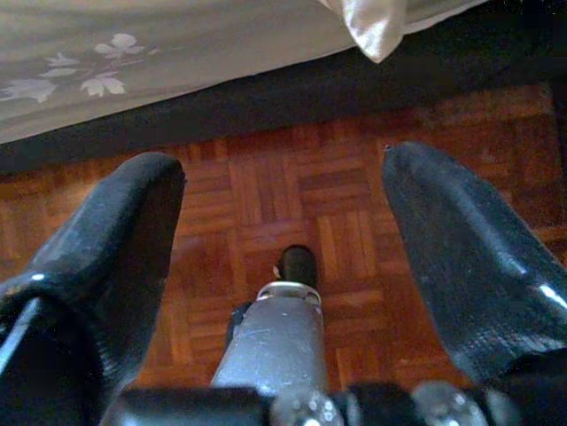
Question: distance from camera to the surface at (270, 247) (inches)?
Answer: The surface at (270, 247) sits 27.0 inches from the camera.

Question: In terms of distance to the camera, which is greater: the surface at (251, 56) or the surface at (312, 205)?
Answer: For the surface at (251, 56) versus the surface at (312, 205), the deeper object is the surface at (312, 205).

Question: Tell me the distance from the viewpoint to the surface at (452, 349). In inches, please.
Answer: The range from the camera to the surface at (452, 349) is 2.8 inches.

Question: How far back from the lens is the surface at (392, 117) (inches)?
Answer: The surface at (392, 117) appears at a camera distance of 25.5 inches.

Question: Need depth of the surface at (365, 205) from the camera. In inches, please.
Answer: The distance from the camera to the surface at (365, 205) comes out to 26.3 inches.

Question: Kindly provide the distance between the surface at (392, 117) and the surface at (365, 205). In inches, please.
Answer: The straight-line distance between the surface at (392, 117) and the surface at (365, 205) is 6.6 inches.

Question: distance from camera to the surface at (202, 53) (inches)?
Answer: Along the camera's viewing axis, the surface at (202, 53) is 13.4 inches out.

